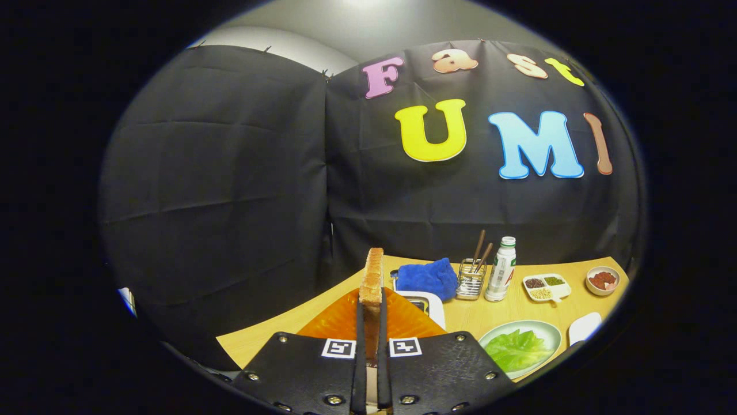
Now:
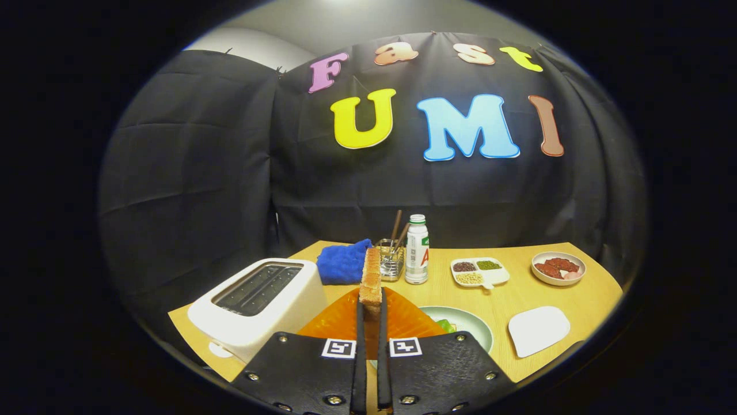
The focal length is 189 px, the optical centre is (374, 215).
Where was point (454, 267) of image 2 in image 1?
[526, 284]
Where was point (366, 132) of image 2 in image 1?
[438, 145]
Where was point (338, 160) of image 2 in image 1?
[405, 172]
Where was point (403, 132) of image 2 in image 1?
[474, 146]
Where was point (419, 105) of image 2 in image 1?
[490, 118]
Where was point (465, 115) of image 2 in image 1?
[536, 132]
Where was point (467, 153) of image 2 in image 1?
[540, 172]
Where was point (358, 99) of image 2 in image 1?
[425, 108]
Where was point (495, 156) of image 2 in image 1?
[564, 176]
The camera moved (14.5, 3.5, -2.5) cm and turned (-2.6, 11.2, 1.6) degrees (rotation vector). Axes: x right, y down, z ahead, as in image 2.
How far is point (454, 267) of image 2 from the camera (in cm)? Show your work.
In image 1: (526, 284)
Lens distortion: too large to triangulate
Depth ~ 51.1 cm
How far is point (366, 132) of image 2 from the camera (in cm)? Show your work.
In image 1: (438, 145)
Lens distortion: too large to triangulate
Depth ~ 71.7 cm
